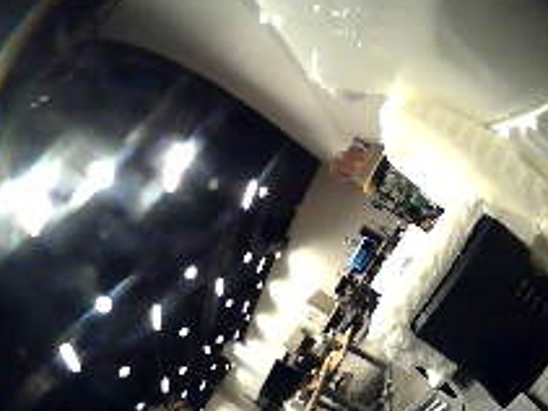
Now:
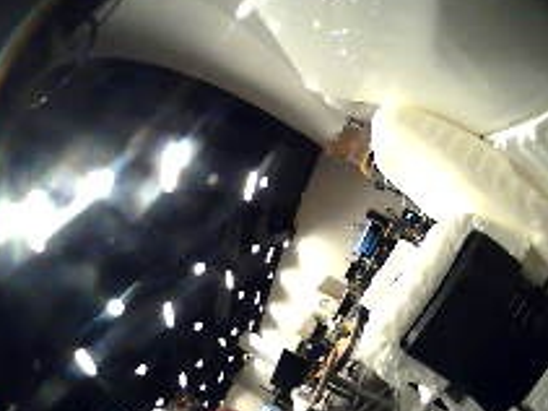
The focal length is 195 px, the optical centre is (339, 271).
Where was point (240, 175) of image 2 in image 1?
[239, 182]
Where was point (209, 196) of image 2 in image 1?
[208, 201]
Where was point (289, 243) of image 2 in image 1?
[281, 254]
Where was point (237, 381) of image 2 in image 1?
[218, 390]
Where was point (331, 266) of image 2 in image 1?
[321, 280]
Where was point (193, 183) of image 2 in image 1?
[194, 184]
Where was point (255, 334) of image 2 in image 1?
[240, 343]
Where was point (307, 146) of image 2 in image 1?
[306, 159]
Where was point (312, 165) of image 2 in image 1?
[311, 178]
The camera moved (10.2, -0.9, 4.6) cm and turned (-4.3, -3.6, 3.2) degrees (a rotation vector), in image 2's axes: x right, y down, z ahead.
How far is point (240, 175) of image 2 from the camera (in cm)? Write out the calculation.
Same point in image 1: (239, 182)
Lens distortion: too large to triangulate
Estimated depth ≈ 354.0 cm
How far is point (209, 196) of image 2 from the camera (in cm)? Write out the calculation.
Same point in image 1: (208, 201)
Lens distortion: too large to triangulate
Estimated depth ≈ 309.0 cm
